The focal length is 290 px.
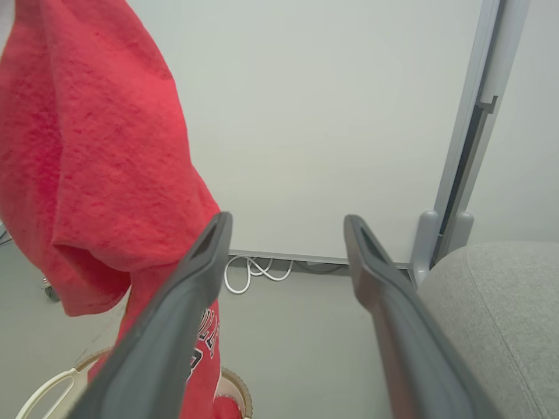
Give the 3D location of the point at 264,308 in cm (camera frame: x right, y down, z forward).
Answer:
(-3.9, 25.1, 72.6)

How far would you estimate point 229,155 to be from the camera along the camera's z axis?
26.53 inches

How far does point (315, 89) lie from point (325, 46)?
8.1 cm

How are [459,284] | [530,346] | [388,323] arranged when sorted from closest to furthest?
1. [388,323]
2. [530,346]
3. [459,284]

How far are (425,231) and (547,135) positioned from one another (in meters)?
0.310

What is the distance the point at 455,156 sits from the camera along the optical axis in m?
0.587

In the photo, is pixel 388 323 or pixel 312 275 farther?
pixel 312 275

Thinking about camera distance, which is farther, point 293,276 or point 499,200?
point 293,276

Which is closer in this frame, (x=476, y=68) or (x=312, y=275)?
(x=476, y=68)

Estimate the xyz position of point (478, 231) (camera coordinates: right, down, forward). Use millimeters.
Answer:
(478, 53, 658)

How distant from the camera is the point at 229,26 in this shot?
21.43 inches

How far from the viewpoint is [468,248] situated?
38.8 cm

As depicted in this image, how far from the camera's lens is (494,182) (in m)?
0.595

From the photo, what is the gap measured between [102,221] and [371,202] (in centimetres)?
61.6

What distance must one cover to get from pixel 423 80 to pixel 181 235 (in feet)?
1.858

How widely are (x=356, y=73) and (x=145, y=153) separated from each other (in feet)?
1.707

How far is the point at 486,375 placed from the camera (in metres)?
0.246

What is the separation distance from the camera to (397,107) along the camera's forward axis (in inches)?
22.05

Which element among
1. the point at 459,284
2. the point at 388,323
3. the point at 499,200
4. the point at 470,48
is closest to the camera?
the point at 388,323

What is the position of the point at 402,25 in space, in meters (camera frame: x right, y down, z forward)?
(0.222, -0.332, 0.493)

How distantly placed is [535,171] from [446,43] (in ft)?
1.100

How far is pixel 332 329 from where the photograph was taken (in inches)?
26.09

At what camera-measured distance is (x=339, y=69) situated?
0.546 metres
